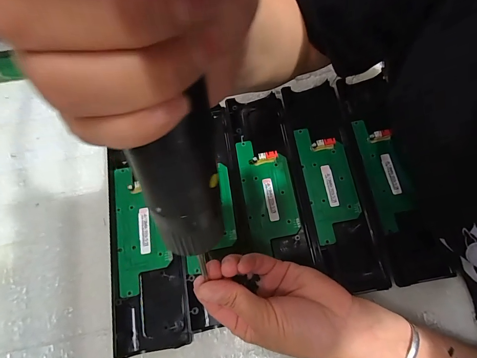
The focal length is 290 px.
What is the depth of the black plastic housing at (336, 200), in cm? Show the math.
Edge pixels: (303, 90), (361, 292)
Real size ≈ 23.5 cm
Size in pixels = sqrt((361 - 303)^2 + (292 - 90)^2) = 210 px
Depth = focal length * real size / size in pixels = 290 * 23.5 / 210 = 32.5 cm
